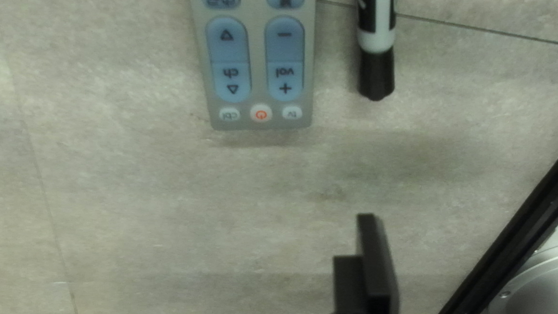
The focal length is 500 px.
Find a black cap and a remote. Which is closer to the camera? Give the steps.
Black cap: at (376, 62), depth ≈ 22.1 cm
Remote: at (252, 2), depth ≈ 18.6 cm
Compare the depths: 18.6 < 22.1
Answer: remote
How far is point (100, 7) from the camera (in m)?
0.20
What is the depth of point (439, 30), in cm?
22.9
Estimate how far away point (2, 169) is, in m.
0.26
